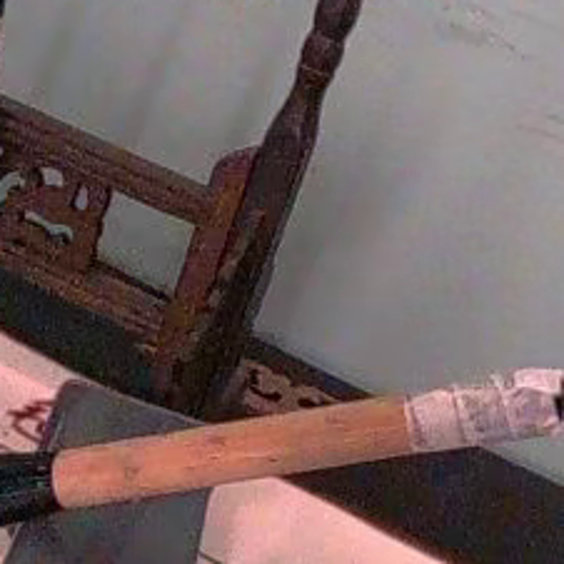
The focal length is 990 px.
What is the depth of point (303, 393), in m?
0.429
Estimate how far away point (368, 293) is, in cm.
44.5
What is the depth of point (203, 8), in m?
0.420
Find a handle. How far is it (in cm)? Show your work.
Location: (495, 410)
Endpoints: (53, 486), (559, 397)
Apparent size = √((559 − 53)² + (486 − 397)²) = 514 px
Real size ≈ 11.3 cm
Distance from the camera = focal length × real size ÷ apparent size = 990 × 11.3 ÷ 514 = 21.8 cm
